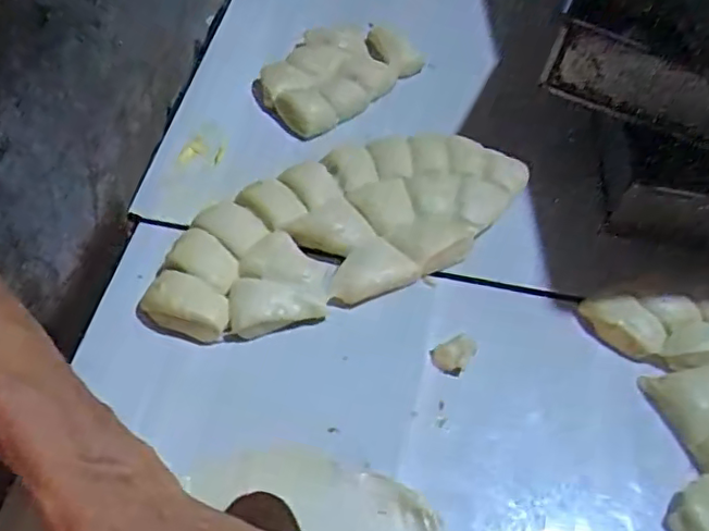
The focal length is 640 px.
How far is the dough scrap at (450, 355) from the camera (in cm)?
39.4
